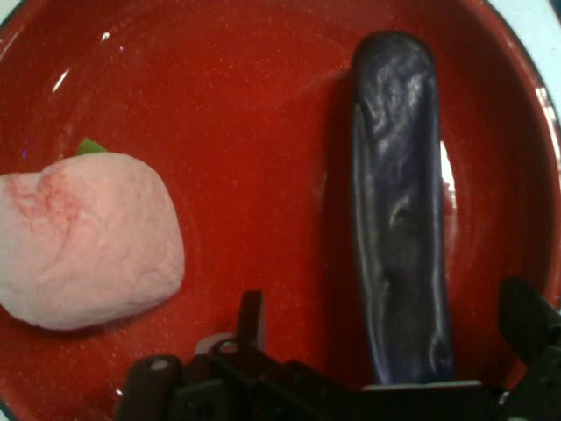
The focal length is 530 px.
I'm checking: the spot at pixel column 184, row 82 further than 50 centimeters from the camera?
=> No.
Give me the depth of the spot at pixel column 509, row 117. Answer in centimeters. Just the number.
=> 22.3
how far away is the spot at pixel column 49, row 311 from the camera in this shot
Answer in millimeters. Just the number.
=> 174
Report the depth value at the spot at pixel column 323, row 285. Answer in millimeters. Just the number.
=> 232
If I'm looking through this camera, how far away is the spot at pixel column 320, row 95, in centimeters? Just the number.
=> 24.3
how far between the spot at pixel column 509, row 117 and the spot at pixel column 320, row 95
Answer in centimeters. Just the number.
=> 8.1
